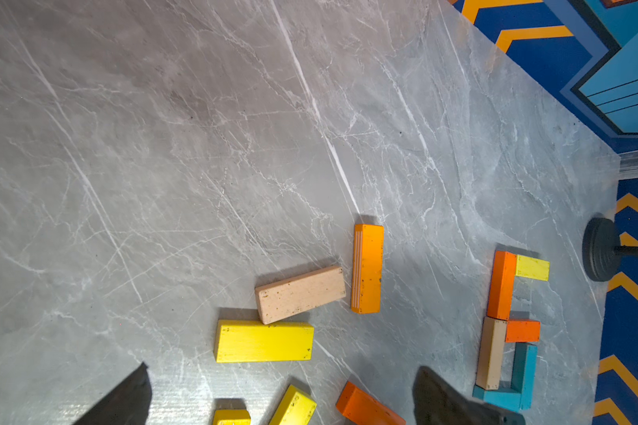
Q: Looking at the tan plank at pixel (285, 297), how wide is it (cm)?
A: approx. 3.2 cm
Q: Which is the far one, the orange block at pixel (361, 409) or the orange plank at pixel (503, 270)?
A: the orange plank
